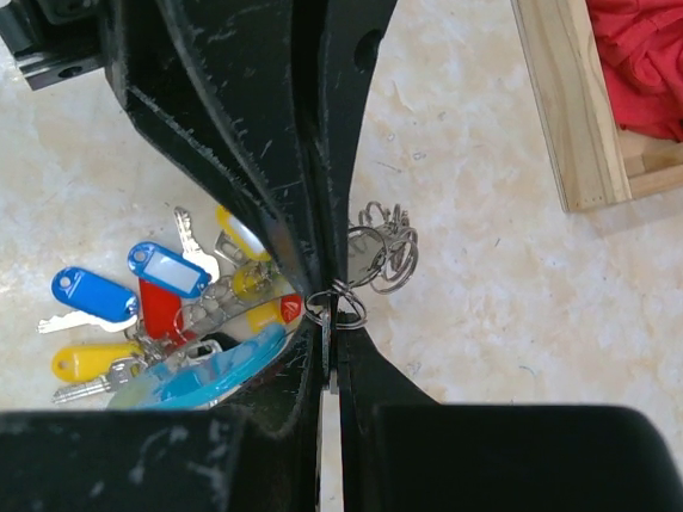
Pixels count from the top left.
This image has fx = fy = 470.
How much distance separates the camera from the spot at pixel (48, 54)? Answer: 113 millimeters
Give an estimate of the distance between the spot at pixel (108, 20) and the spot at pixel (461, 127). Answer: 302 millimeters
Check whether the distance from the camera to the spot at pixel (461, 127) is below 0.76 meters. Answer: yes
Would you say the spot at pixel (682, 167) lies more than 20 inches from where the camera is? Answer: no
